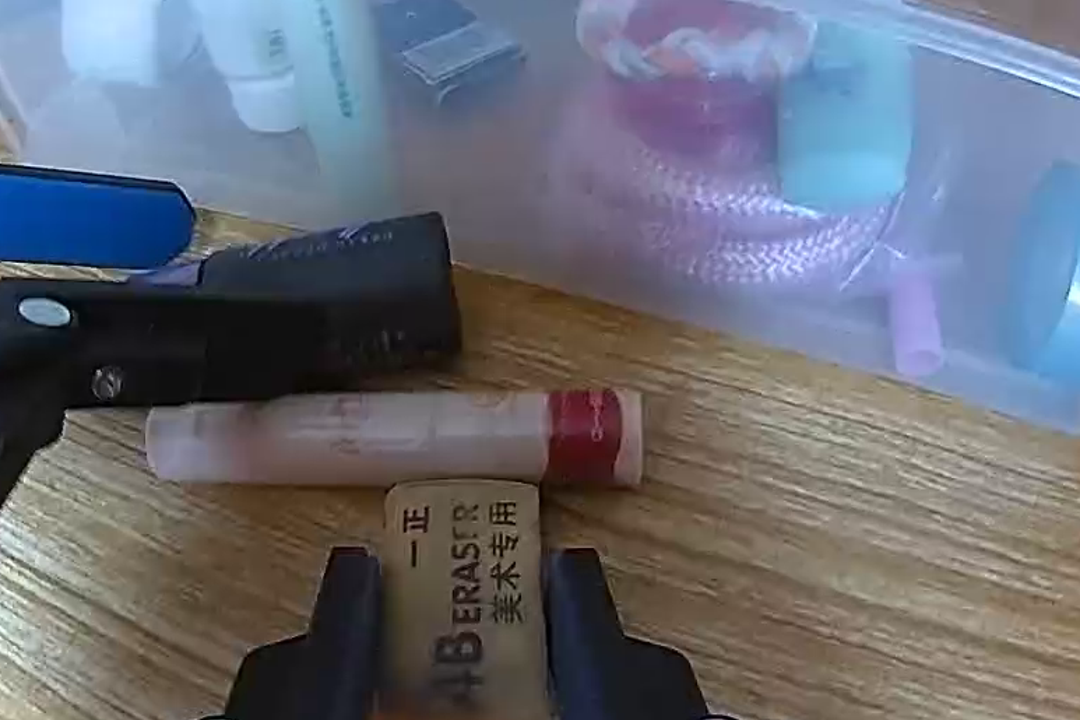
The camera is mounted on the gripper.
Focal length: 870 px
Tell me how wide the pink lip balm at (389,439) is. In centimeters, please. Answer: I'd estimate 1.5 cm.
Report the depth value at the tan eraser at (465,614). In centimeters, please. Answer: Maybe 11.9 cm.
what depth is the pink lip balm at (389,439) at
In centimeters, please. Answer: Roughly 13.5 cm.
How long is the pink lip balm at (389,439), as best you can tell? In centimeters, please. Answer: Maybe 8.2 cm.
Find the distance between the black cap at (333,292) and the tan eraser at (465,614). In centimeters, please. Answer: Estimated: 5.6 cm.
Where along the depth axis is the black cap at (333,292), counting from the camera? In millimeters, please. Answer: The camera is 141 mm from the black cap at (333,292).
